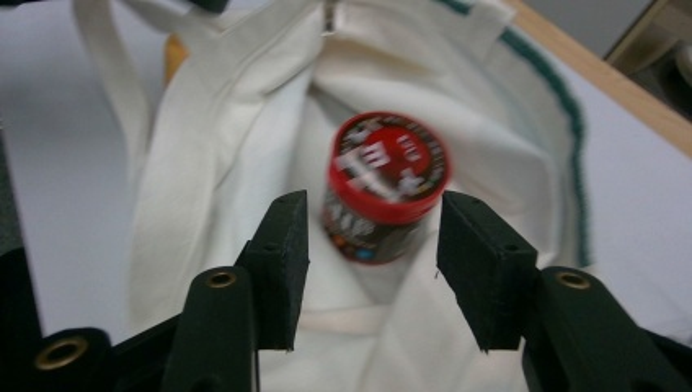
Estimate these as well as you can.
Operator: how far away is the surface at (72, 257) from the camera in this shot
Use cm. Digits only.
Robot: 20.9
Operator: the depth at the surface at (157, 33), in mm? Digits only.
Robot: 326
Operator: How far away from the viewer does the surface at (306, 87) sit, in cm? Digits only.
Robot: 27.0
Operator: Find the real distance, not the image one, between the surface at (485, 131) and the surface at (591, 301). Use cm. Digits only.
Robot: 17.9
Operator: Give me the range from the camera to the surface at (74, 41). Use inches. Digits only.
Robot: 12.1
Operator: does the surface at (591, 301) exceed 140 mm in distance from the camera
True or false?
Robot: False.
